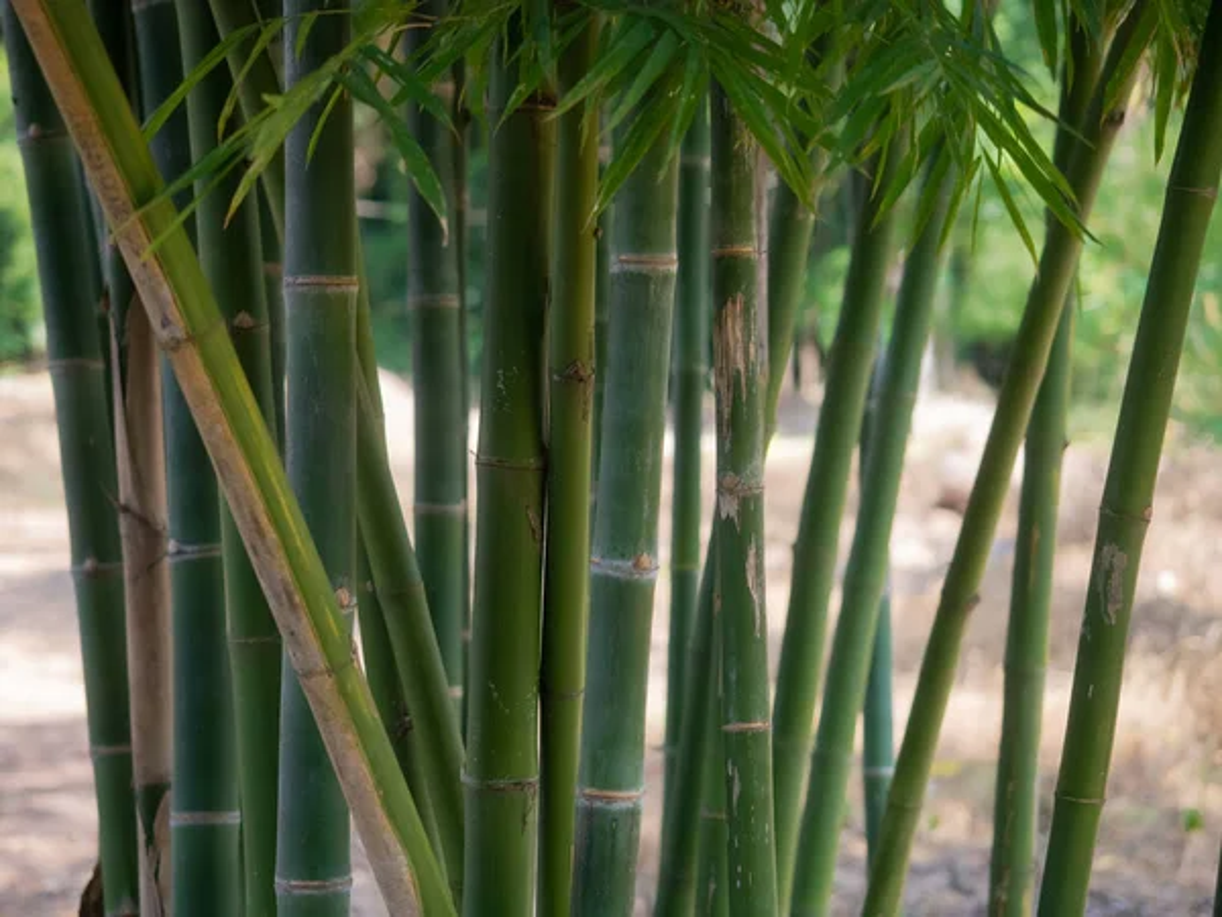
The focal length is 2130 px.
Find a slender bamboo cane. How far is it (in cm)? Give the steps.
Location: (1033, 565)
Edge pixels: (1003, 913), (1082, 33)
Size in pixels = sqrt((1082 - 1003)^2 + (913 - 33)^2) = 884 px
True size: about 115.2 cm
Distance = focal length * true size / size in pixels = 2130 * 115.2 / 884 = 277.6 cm
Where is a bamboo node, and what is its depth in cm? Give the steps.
Location: (312, 885)
Edge pixels: (275, 887), (351, 885)
Size in pixels = sqrt((351 - 275)^2 + (887 - 885)^2) = 76 px
True size: about 6.8 cm
Distance = focal length * true size / size in pixels = 2130 * 6.8 / 76 = 190.6 cm
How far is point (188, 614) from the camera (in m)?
2.19
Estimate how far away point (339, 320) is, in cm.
184.2
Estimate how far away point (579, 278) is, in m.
1.90
